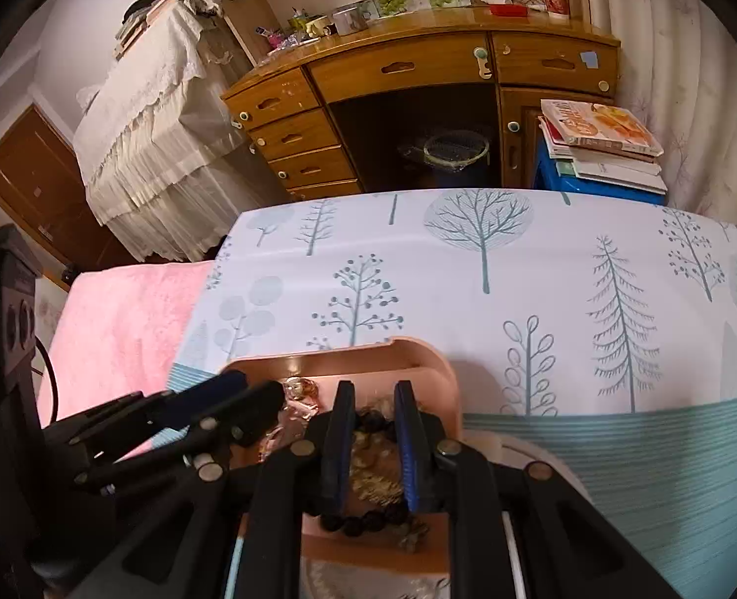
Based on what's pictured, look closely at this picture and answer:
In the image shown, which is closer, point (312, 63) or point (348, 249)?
point (348, 249)

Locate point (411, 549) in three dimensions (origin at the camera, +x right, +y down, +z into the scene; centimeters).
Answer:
(2.5, 14.8, 13.2)

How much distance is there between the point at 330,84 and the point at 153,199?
1.04 m

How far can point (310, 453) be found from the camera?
0.07 meters

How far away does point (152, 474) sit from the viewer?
0.232 ft

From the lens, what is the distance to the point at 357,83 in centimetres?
67.5

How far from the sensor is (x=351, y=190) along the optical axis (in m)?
1.07

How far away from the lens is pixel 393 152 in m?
1.10

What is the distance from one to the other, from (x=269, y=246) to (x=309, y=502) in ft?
0.96

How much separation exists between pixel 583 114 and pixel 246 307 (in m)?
0.70

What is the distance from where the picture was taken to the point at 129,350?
0.55 metres

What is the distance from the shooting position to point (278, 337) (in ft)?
0.83

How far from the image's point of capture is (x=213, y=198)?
1.11 metres

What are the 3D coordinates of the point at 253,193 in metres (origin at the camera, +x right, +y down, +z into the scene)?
(-0.467, -0.432, 1.115)

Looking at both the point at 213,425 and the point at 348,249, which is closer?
the point at 213,425

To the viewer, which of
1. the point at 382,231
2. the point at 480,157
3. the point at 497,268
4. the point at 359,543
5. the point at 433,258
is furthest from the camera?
the point at 480,157

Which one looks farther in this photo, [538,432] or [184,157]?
[184,157]

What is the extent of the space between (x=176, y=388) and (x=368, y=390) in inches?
8.83

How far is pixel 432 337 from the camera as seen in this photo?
20.8 cm

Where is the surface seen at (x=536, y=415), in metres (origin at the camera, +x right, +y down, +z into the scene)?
(0.105, 0.072, 0.158)

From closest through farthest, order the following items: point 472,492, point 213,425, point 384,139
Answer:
point 472,492 → point 213,425 → point 384,139

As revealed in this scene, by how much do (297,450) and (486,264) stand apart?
19.6 centimetres

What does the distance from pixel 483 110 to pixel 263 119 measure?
0.72 metres
